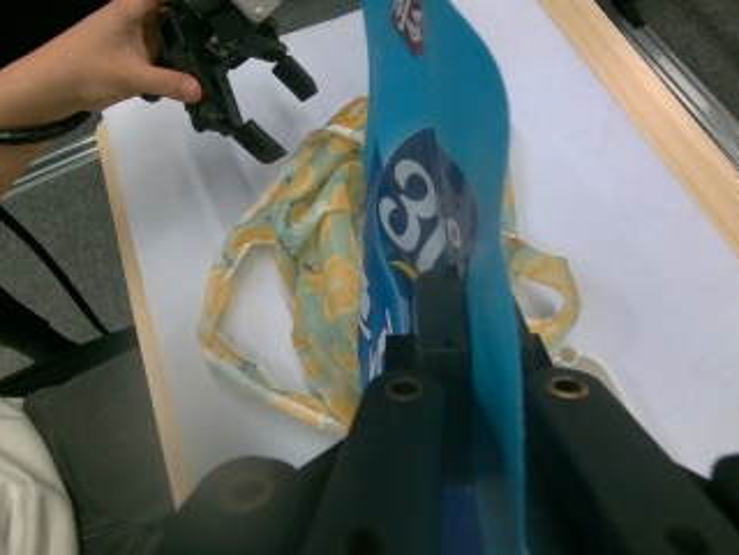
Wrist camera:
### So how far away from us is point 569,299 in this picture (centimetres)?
~38.8 cm

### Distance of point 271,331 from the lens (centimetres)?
~44.9 cm

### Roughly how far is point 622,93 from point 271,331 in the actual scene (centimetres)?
~42.9 cm

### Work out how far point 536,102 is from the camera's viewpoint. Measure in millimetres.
~505 mm

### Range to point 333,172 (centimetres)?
~39.8 cm

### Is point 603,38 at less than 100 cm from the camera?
yes

